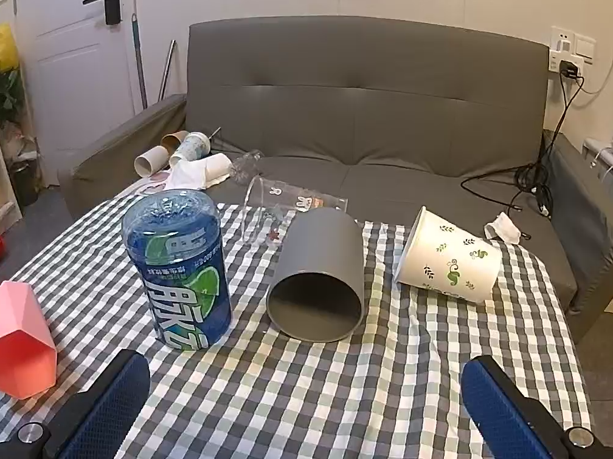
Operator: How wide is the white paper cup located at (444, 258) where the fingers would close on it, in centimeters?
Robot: 5.6
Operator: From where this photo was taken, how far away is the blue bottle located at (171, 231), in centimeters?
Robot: 22.7
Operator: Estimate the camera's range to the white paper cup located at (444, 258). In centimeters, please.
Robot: 29.2
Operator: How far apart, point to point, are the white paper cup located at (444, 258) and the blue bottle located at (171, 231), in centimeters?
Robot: 20.9
